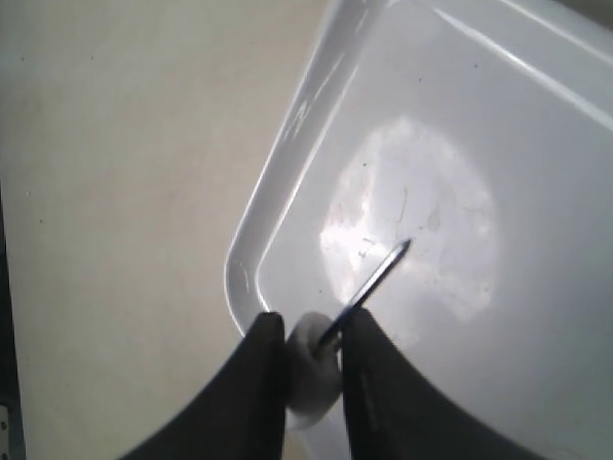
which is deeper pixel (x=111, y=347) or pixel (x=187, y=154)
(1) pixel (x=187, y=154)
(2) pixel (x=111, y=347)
(2) pixel (x=111, y=347)
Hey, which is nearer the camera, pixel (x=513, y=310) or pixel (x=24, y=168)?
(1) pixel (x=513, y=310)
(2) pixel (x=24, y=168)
(1) pixel (x=513, y=310)
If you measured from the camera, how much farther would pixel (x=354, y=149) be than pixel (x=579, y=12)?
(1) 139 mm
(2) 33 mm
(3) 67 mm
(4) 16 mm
(3) 67 mm
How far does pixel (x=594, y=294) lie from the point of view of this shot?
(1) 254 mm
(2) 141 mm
(2) 141 mm
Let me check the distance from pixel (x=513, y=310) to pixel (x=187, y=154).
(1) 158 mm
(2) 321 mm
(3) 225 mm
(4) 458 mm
(3) 225 mm
